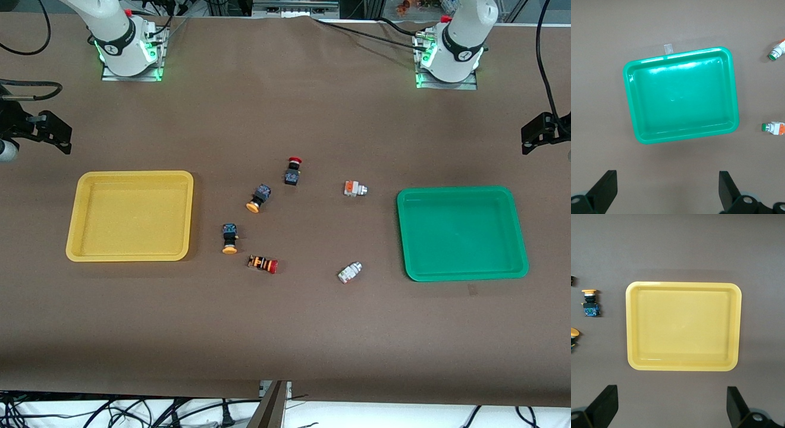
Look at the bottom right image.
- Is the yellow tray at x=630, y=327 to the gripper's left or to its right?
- left
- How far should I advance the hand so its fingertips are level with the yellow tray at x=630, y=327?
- 0.385 meters
